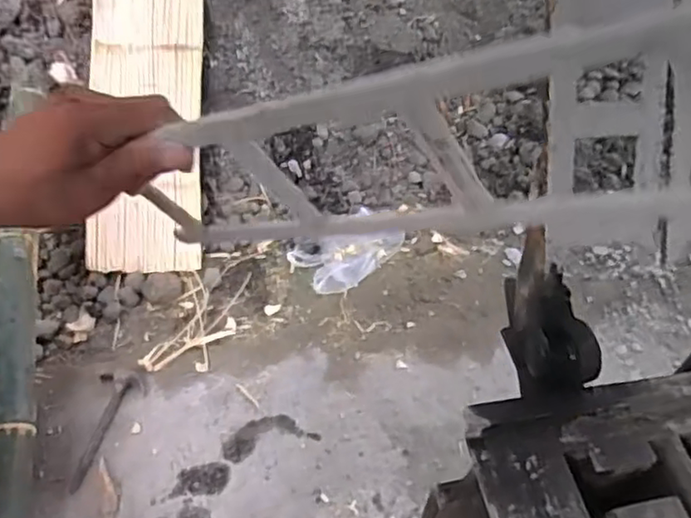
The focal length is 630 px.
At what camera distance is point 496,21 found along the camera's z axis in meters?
2.162

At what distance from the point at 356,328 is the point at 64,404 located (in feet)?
2.358

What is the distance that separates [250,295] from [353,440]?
514 mm

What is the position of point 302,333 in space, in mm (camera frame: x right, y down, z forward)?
(-111, 193, 1650)

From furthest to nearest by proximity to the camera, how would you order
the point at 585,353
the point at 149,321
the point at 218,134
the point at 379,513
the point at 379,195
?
the point at 379,195, the point at 149,321, the point at 379,513, the point at 585,353, the point at 218,134

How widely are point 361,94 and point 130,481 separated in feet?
4.223

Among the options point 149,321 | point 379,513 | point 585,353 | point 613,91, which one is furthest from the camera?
point 149,321

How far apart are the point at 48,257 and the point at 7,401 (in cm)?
54.7

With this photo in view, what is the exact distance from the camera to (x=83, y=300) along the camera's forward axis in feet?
5.651

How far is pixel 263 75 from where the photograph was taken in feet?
6.592

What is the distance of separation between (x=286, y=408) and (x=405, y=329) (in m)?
0.373

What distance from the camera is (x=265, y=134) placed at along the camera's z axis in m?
1.998

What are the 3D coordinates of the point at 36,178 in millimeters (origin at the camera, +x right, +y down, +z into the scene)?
(-165, -43, 339)

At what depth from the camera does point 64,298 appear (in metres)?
1.720

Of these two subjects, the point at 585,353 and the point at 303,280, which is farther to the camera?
the point at 303,280

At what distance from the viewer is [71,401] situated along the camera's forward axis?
1453mm

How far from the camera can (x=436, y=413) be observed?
1.494m

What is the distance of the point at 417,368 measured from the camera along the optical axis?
5.199ft

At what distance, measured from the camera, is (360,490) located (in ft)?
4.566

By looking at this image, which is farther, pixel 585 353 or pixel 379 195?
pixel 379 195

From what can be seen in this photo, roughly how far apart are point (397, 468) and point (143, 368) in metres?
0.651

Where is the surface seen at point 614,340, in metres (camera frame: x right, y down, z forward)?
(0.722, 0.220, 1.707)
